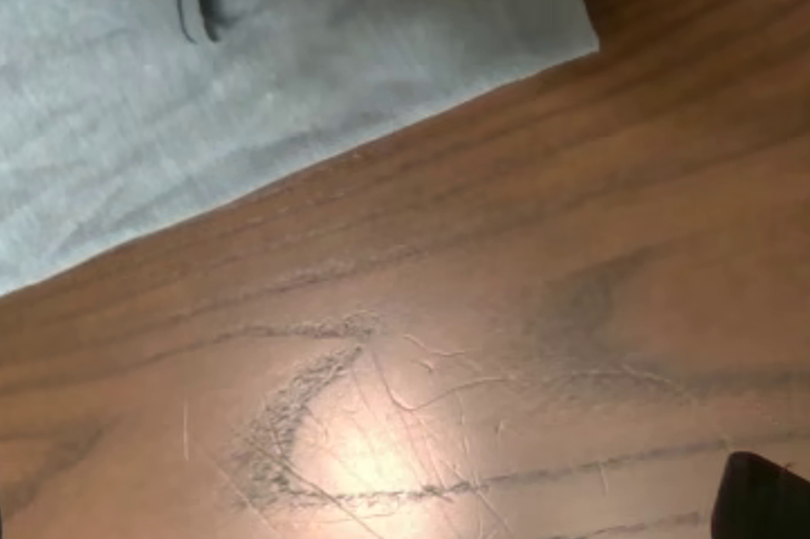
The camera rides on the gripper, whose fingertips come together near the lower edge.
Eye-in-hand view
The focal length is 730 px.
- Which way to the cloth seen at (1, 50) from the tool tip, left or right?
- Left for the cloth seen at (1, 50).
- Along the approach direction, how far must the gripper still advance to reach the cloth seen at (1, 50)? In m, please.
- About 0.132 m.
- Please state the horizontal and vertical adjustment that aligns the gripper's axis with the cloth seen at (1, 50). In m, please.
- Move 0.097 m to the left and 0.038 m up.
